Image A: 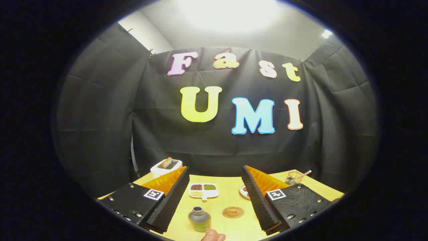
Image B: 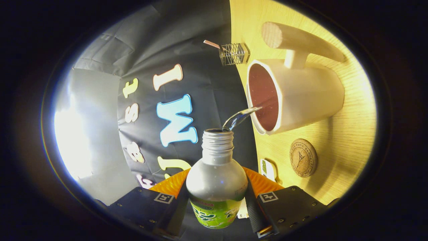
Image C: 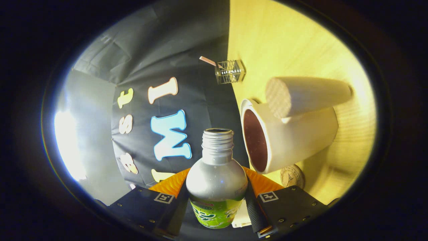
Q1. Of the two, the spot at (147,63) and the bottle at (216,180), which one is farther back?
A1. the spot at (147,63)

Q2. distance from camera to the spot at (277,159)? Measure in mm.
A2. 77 mm

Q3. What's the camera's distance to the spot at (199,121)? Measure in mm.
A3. 681 mm

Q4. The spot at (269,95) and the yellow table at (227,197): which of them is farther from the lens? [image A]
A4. the spot at (269,95)

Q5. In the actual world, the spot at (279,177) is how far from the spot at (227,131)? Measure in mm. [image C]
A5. 266 mm

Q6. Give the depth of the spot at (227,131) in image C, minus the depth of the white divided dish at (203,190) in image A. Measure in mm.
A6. -366 mm

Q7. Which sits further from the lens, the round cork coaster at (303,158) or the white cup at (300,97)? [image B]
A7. the round cork coaster

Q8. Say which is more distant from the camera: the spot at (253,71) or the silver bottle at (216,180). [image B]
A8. the spot at (253,71)

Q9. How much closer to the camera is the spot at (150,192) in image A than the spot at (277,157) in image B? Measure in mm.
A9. 233 mm

